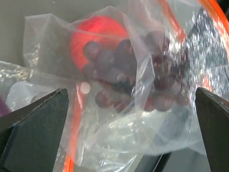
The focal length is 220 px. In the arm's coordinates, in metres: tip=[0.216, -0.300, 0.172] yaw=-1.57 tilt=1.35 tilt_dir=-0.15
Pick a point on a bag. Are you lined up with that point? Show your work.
Bag: at (165, 54)
Going straight down, the gripper lands at: (60, 125)
Error right in the picture ≈ 0.036 m
Error up in the picture ≈ 0.041 m
Picture right, in the arm's axes = (cos(yaw), sin(yaw)) = (cos(-1.57), sin(-1.57)) = (0.001, -1.000)
Picture up, in the arm's axes = (-sin(yaw), cos(yaw)) = (1.000, 0.001)
Move = error right * picture right + error up * picture up = 0.036 * (0.001, -1.000) + 0.041 * (1.000, 0.001) = (0.041, -0.036) m
Goal = tip + move = (0.216, -0.300) + (0.041, -0.036) = (0.257, -0.336) m
Distance to move = sqrt(0.041^2 + (-0.036)^2) = 0.055 m
Lined up (within 0.02 m)? 0.055 >= 0.02, so no
